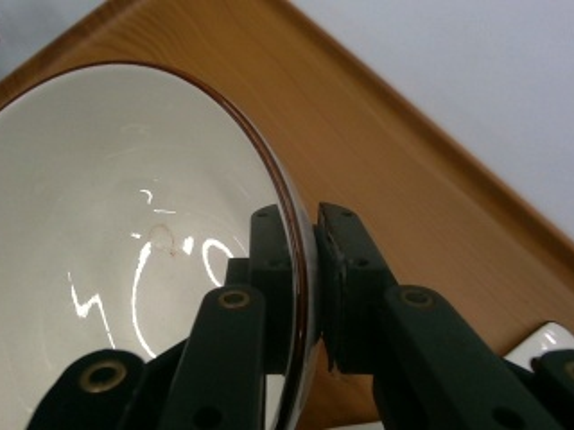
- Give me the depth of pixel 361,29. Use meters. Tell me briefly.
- Roughly 0.225 m from the viewpoint.
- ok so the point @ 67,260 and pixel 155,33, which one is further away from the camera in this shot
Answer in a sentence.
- My answer is pixel 155,33.
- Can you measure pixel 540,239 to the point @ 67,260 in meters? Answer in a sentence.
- That's roughly 0.202 m.
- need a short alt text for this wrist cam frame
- Dark gripper pinching the rim of a white bowl
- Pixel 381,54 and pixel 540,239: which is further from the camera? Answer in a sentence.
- Pixel 381,54 sits farther back.
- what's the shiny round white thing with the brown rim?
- It's a glossy white bowl with a brown rim.
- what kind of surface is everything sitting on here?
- brown wood-look tray with a raised edge
